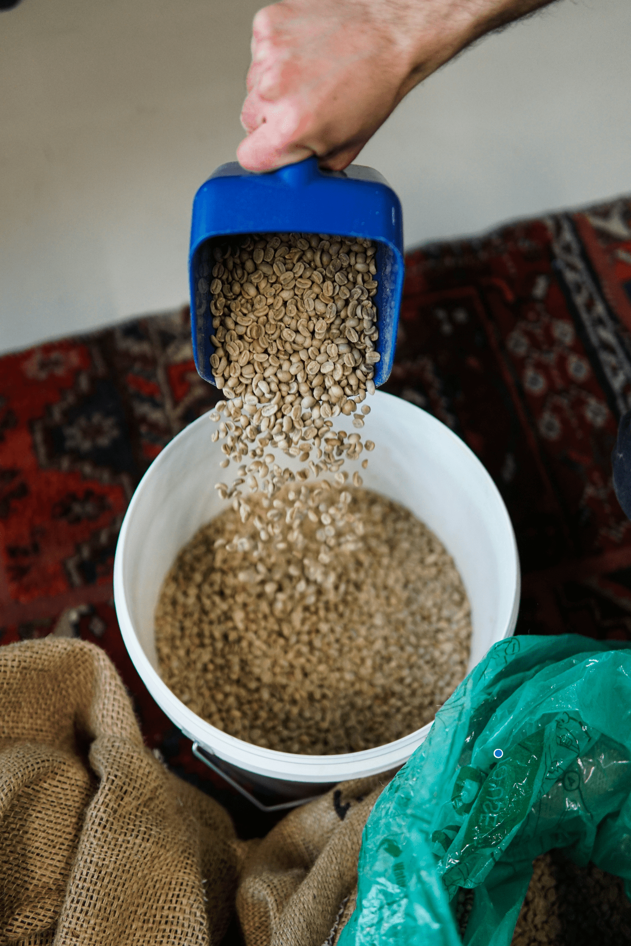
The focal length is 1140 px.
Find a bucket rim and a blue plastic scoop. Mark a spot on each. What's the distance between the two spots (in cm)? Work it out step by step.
Bucket rim: at (256, 752), depth ~ 70.2 cm
Blue plastic scoop: at (300, 214), depth ~ 64.8 cm
Difference across the image ~ 32.0 cm
Depth difference = 70.2 - 64.8 = 5.4 cm
Distance = sqrt(difference across the image**2 + depth difference**2) = sqrt(32.0**2 + 5.4**2) = 32.5 cm
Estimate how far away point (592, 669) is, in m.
0.67
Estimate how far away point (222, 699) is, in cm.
82.9
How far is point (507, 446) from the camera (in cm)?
99.3
